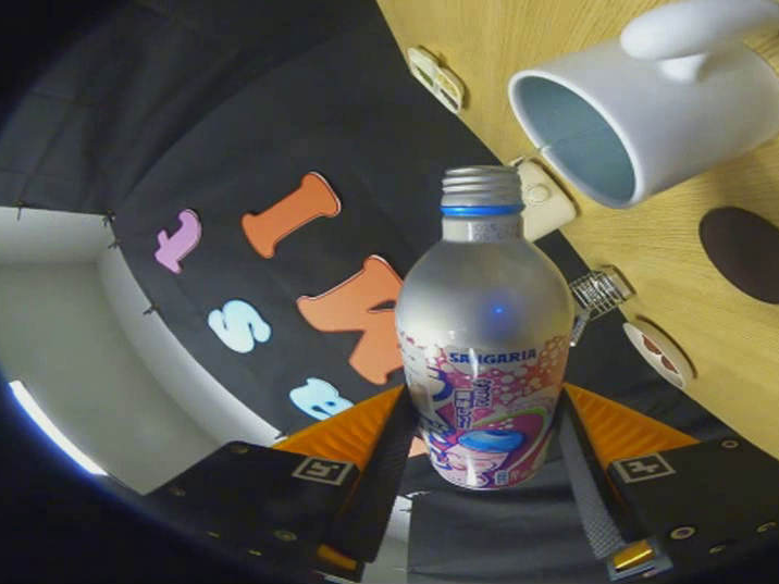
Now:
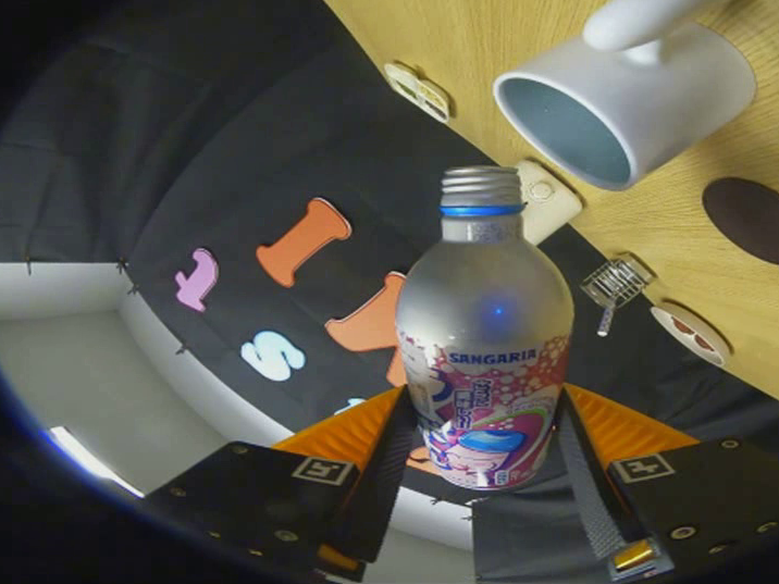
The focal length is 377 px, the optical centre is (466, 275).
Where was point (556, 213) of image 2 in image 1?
[549, 218]
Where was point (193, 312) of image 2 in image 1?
[168, 273]
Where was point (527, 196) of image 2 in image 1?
[525, 197]
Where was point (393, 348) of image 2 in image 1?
[366, 335]
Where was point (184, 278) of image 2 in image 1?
[166, 238]
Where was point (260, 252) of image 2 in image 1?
[246, 220]
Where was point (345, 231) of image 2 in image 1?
[334, 208]
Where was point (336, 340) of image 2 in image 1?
[305, 318]
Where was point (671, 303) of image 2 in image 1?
[645, 322]
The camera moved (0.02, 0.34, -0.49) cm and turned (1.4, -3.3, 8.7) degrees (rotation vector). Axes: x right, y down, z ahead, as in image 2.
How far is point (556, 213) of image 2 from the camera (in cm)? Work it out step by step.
Same point in image 1: (549, 218)
Lens distortion: too large to triangulate
Depth by eye ≈ 43.4 cm
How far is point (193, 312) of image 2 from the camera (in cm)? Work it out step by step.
Same point in image 1: (168, 273)
Lens distortion: too large to triangulate
Depth by eye ≈ 95.7 cm
